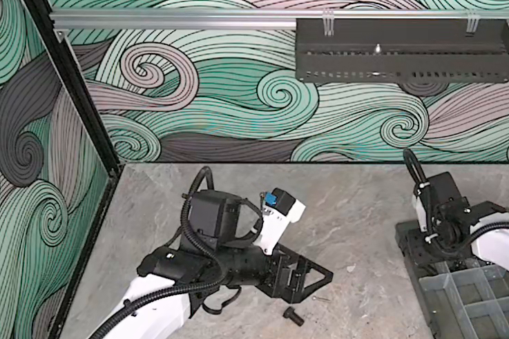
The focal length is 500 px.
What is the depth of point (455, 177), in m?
1.224
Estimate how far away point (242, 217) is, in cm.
114.0
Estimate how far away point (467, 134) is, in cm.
121.7
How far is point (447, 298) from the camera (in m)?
0.997
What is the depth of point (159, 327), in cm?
53.3
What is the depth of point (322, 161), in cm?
125.6
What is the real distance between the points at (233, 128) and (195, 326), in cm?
50.2
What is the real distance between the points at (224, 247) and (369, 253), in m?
0.455
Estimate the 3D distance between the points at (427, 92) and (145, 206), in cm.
68.8
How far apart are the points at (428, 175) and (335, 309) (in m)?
0.434
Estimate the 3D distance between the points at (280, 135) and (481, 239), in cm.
65.6
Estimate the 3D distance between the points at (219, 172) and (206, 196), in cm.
60.8
